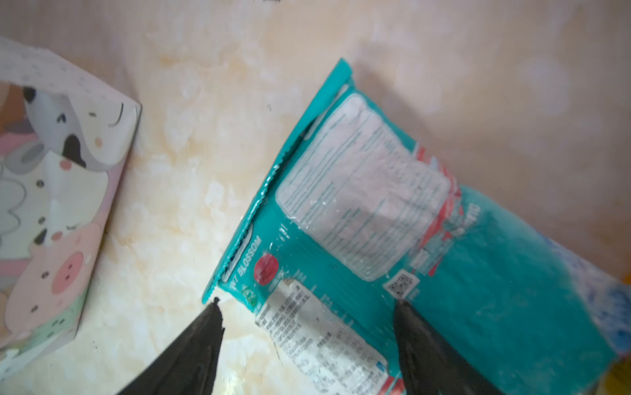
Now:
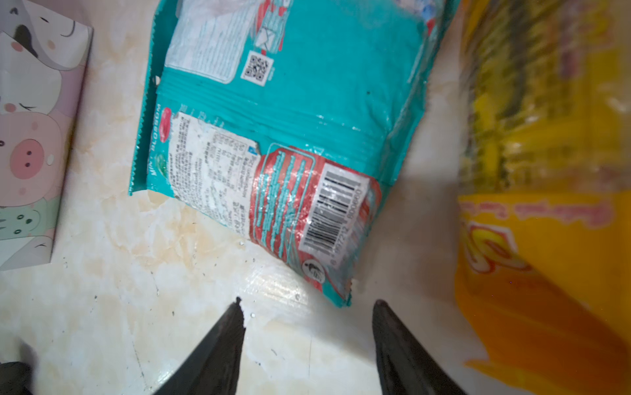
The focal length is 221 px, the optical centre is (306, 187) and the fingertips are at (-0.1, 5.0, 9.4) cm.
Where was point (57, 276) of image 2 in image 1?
[85, 356]
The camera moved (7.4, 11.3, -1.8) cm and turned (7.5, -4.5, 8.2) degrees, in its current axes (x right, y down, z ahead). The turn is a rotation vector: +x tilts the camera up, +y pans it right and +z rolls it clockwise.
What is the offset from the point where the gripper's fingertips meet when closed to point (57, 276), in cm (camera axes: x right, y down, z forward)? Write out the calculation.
Same point in image 1: (85, 356)
Lens distortion: small
Corrected for the turn = (85, 356) rotated by (-7.5, 4.5, -8.2) degrees = (122, 424)
Parallax in y = 424 - 276 = 148 px
Pixels from centre = 424 - 187 = 237 px
Depth = (focal length * move down - pixels from centre * move ahead) / parallax = (221 * 11.3 - 237 * (-1.8)) / 148 = (2497.3 - (-426.6)) / 148 = 2923.9 / 148 = 19.8 cm
Right of the camera ~ -22.3 cm
Down from the camera ~ 7.5 cm
Offset = (right, down, depth) - fingertips = (-22.3, 7.5, 19.8) - (-0.1, 5.0, 9.4) = (-22.2, 2.5, 10.4) cm
Between the fingers? no
